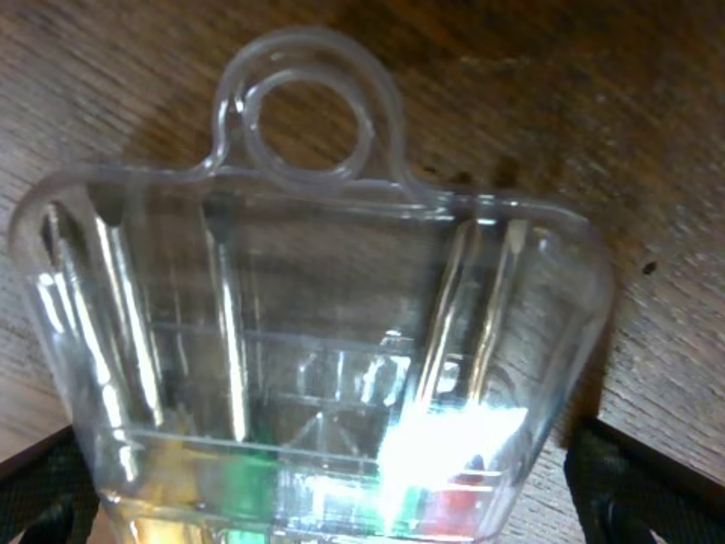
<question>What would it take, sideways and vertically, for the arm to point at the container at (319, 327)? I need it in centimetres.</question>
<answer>left by 0.2, then up by 2.8</answer>
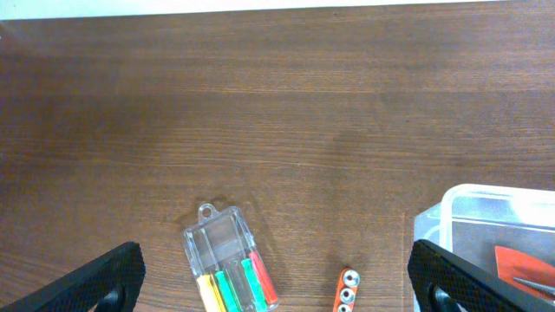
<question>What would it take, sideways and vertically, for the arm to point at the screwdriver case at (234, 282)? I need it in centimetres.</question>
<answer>left by 4.6, then down by 17.8</answer>
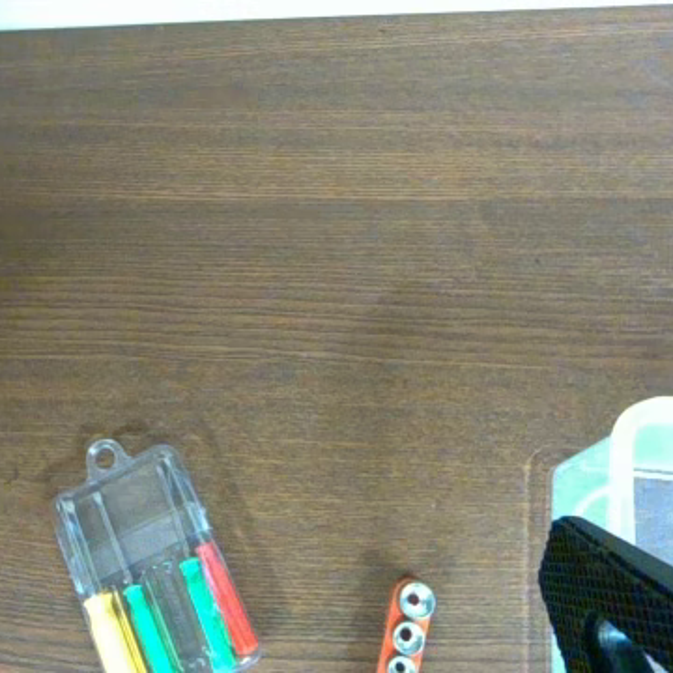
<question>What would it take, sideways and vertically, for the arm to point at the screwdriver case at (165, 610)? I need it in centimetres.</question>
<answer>left by 4.6, then down by 17.9</answer>
